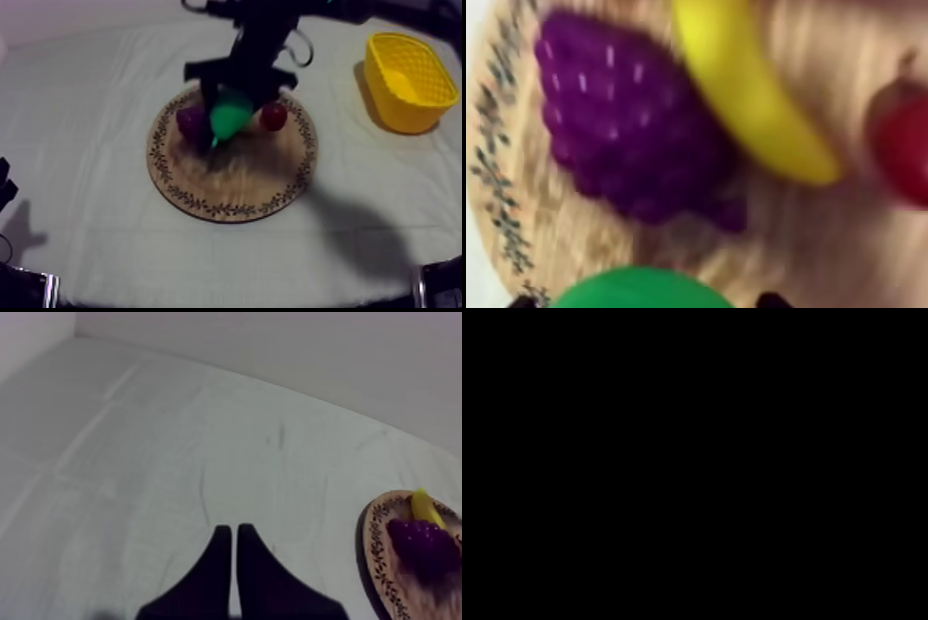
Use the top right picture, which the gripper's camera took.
Can you estimate how wide the purple grapes @ (627, 126) actually is, in cm? Round it. Return JSON.
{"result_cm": 6}
Calculate the distance from the small red fruit @ (923, 143) to the purple grapes @ (627, 126). (Unit: cm) Round it. Return JSON.
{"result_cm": 12}
Determine whether the purple grapes @ (627, 126) or the small red fruit @ (923, 143) is closer to the camera. Return JSON.
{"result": "small red fruit"}
